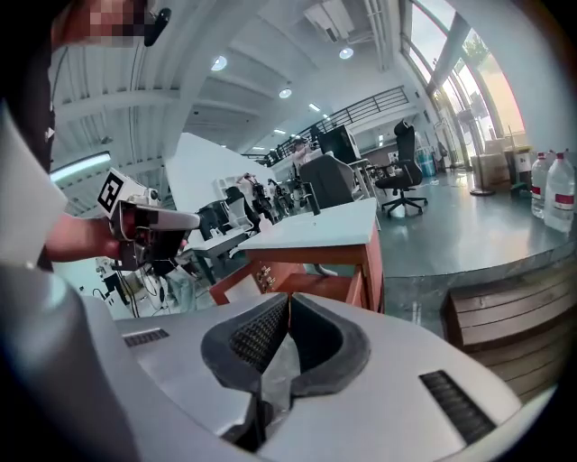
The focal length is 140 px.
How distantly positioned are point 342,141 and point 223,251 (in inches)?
68.28

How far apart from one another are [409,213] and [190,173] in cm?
448.5

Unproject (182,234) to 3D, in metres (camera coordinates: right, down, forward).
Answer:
(-0.179, 0.018, 0.191)

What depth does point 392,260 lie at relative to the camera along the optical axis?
794 mm

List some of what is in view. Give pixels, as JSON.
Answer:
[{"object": "cabinet", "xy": [338, 267]}]

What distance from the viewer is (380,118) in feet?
12.842

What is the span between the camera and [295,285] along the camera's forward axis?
0.765m

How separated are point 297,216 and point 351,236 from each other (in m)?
0.570

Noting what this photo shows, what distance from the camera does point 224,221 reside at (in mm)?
2561

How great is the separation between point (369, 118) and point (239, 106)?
5.869m

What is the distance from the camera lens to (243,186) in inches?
164.60

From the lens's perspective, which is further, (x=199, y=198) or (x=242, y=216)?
(x=199, y=198)

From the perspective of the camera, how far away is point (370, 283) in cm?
33.6

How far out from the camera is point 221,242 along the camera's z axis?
3.742ft

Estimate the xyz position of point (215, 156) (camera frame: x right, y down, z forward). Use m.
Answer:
(-2.392, -2.128, 3.760)

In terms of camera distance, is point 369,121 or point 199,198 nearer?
point 199,198

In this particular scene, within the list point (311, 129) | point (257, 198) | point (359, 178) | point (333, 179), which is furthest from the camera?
point (311, 129)

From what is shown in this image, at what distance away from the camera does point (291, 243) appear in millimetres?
460
